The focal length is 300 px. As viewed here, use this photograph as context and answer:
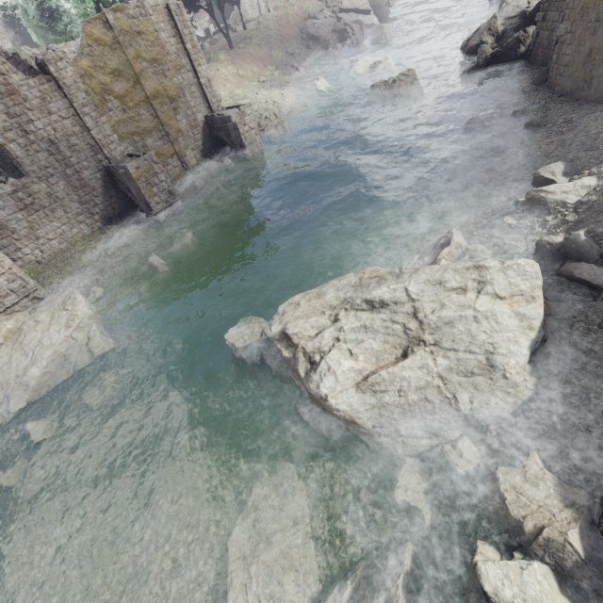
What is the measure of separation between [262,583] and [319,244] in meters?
13.1

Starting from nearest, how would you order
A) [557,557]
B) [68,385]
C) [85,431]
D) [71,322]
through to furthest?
[557,557] < [85,431] < [68,385] < [71,322]

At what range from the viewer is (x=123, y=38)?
737 inches

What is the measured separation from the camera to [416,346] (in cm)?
734

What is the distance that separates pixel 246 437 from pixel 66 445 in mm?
6954

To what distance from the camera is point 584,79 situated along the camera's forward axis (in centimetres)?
1363

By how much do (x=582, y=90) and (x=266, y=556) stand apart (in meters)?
21.9

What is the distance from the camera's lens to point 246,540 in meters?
7.54

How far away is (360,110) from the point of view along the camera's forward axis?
1027 inches

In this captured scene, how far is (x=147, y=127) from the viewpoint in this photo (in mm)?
21047

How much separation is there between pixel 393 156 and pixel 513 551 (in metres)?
20.0

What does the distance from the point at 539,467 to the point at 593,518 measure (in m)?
0.94

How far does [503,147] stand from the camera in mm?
14508

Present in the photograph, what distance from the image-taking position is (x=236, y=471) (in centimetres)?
905

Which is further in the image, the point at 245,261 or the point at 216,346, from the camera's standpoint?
the point at 245,261

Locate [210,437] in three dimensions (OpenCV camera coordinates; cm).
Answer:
(-303, 454, 1005)

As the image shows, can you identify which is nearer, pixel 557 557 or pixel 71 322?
pixel 557 557

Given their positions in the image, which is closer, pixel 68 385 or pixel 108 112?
pixel 68 385

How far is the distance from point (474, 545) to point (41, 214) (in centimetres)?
2407

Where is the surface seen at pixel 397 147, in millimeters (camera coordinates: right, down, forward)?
(6398, -10307, 20172)

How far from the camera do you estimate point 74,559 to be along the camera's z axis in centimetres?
851

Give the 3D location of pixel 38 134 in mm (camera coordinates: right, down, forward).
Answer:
(-14616, -9282, 16734)

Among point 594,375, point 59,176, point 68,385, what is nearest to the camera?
point 594,375
